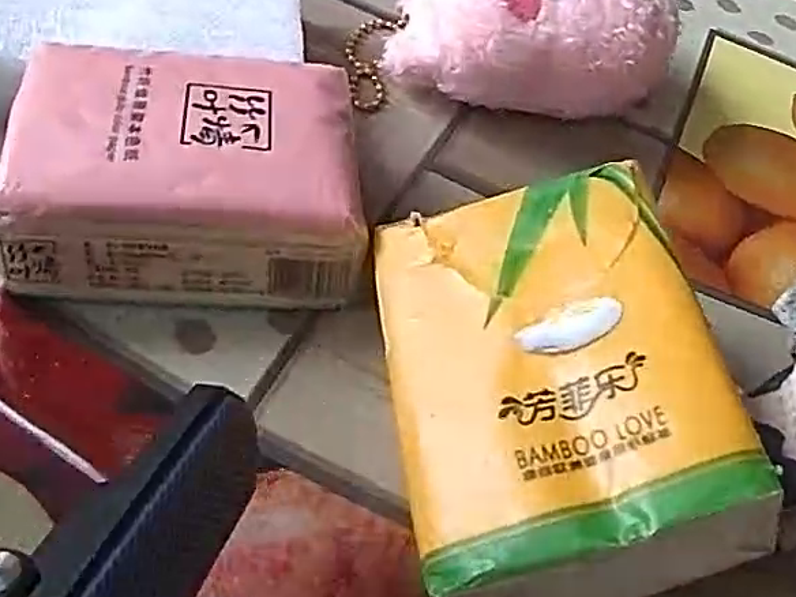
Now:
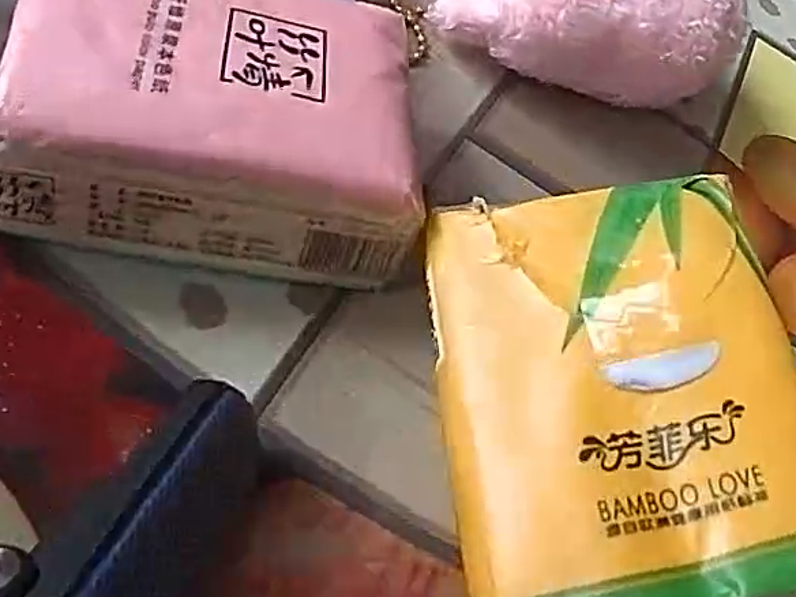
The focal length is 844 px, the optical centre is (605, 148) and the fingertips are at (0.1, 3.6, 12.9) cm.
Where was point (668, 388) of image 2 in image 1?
[576, 348]
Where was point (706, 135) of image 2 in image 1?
[665, 134]
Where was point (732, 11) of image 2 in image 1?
[658, 14]
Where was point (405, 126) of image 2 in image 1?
[348, 161]
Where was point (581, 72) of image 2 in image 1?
[520, 94]
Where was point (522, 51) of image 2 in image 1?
[465, 82]
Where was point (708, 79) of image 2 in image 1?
[649, 81]
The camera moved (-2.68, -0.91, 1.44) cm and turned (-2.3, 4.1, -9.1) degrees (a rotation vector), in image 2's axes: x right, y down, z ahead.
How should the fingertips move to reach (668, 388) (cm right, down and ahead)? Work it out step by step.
Match in image 1: (576, 348)
Lens distortion: small
Corrected for the turn = (576, 348) rotated by (2.3, -4.1, 9.1) degrees = (487, 302)
Disparity in x = 487 - 668 = -181 px
Pixels from centre = 487 - 605 = -118 px
Depth = (focal length * move right - pixels from centre * move ahead) / disparity = (844 * (-2.68) - (-118) * 1.44) / (-181) = (-2261.92 - (-169.92)) / (-181) = -2092 / (-181) = 11.6 cm
Right of the camera = (x - centre x) * depth / focal length = (668 - 605) * 11.6 / 844 = 0.9 cm
Down from the camera = (y - centre y) * depth / focal length = (388 - 148) * 11.6 / 844 = 3.3 cm
From the fingertips = (right, down, depth) - fingertips = (0.9, 3.3, 11.6) - (0.1, 3.6, 12.9) = (0.8, -0.3, -1.3) cm
Between the fingers? yes
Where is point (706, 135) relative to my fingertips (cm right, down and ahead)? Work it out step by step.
Match in image 1: (665, 134)
Lens distortion: small
Corrected for the turn = (665, 134) rotated by (2.3, -4.1, 9.1) degrees = (609, 105)
Disparity in x = 609 - 706 = -97 px
Pixels from centre = 609 - 605 = 4 px
Depth = (focal length * move right - pixels from centre * move ahead) / disparity = (844 * (-2.68) - 4 * 1.44) / (-97) = (-2261.92 - 5.76) / (-97) = -2267.68 / (-97) = 23.4 cm
Right of the camera = (x - centre x) * depth / focal length = (706 - 605) * 23.4 / 844 = 2.8 cm
Down from the camera = (y - centre y) * depth / focal length = (135 - 148) * 23.4 / 844 = -0.4 cm
From the fingertips = (right, down, depth) - fingertips = (2.8, -0.4, 23.4) - (0.1, 3.6, 12.9) = (2.7, -4.0, 10.5) cm
Between the fingers? no
